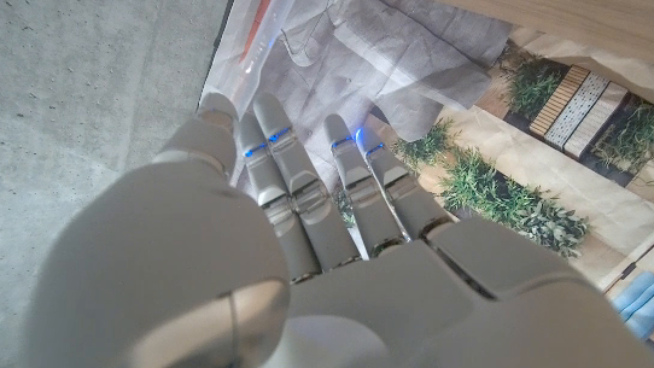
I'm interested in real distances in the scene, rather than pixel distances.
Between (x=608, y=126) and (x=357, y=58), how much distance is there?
0.480 meters

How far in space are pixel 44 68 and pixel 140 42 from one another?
206 millimetres

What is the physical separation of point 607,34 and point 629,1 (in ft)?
0.269

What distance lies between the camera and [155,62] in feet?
2.642

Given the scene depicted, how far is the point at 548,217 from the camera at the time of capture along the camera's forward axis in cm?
45.6

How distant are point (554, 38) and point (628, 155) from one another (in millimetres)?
215

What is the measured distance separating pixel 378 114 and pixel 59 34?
72.5cm

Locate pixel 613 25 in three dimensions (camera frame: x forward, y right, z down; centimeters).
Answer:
(37.1, 40.8, -20.6)

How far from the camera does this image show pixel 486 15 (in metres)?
0.506

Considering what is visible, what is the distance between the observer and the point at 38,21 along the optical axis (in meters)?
0.607

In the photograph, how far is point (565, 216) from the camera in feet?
1.457

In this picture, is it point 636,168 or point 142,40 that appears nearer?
point 636,168

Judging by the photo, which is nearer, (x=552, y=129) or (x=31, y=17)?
(x=552, y=129)

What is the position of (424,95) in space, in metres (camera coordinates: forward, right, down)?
(0.576, 0.210, -0.173)

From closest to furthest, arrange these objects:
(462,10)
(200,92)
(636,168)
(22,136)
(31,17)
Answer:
1. (636,168)
2. (462,10)
3. (31,17)
4. (22,136)
5. (200,92)

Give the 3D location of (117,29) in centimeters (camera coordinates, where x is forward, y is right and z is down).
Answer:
(71.0, -51.5, -35.0)

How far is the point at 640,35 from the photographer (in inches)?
14.26

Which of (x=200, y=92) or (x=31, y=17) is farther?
(x=200, y=92)

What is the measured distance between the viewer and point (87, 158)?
2.586 ft

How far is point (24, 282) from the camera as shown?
0.814 m

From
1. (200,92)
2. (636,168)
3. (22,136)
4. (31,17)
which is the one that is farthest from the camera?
(200,92)

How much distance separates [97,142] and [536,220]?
1075 millimetres

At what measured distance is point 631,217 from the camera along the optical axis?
0.398 meters
